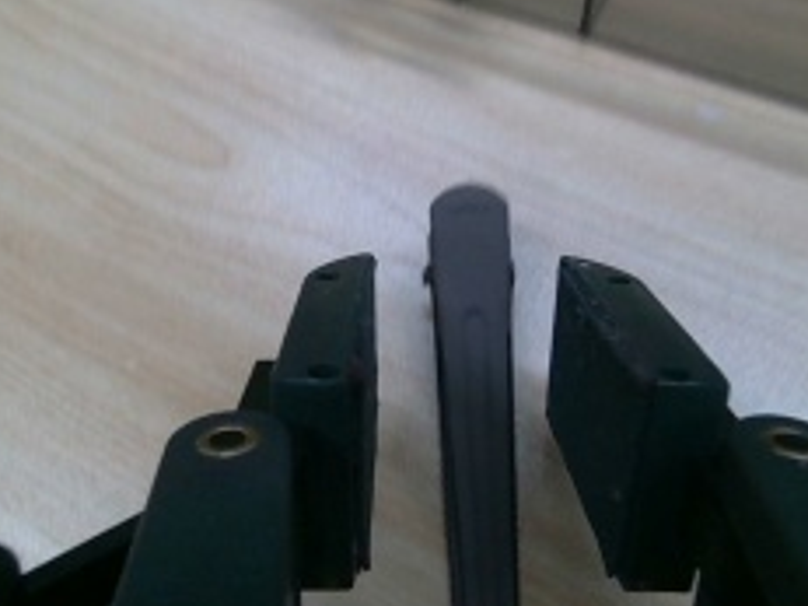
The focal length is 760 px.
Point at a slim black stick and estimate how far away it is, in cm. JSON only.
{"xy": [470, 401], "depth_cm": 10.7}
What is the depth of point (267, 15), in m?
0.15
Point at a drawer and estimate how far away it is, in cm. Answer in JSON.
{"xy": [799, 33], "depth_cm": 12.2}
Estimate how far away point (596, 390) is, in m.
0.08
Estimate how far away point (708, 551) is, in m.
0.07
